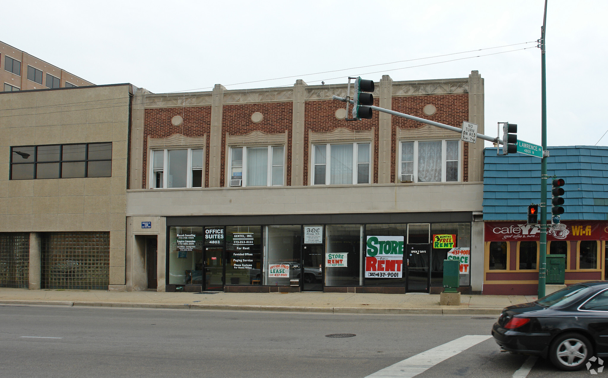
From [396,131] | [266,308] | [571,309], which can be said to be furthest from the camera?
[396,131]

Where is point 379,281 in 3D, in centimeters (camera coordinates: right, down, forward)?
(288, 354, 1986)

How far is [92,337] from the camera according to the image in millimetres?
11484

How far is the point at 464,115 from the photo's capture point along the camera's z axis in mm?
19641

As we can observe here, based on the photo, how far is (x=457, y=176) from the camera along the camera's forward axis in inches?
772

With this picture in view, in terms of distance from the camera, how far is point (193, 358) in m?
9.11

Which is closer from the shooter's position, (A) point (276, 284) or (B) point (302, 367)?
(B) point (302, 367)

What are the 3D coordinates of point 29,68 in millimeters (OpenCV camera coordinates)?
(-31363, -13839, 59500)

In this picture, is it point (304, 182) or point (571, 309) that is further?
point (304, 182)

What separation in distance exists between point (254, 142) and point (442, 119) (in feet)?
24.6

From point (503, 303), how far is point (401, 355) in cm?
886

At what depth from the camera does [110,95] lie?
22.8 metres

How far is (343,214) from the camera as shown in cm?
2027

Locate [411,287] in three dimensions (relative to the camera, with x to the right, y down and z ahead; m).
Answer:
(4.04, 3.71, 19.64)

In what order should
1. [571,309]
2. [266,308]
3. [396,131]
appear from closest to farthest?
[571,309] < [266,308] < [396,131]

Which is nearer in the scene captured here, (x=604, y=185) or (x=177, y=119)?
(x=604, y=185)

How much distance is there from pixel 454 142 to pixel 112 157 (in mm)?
14265

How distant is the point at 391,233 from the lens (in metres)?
19.9

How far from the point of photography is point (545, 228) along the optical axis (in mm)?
15836

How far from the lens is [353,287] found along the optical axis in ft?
65.7

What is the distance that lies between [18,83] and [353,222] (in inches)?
2030

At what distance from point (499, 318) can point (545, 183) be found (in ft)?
29.2

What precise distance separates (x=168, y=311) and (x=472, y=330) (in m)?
9.77
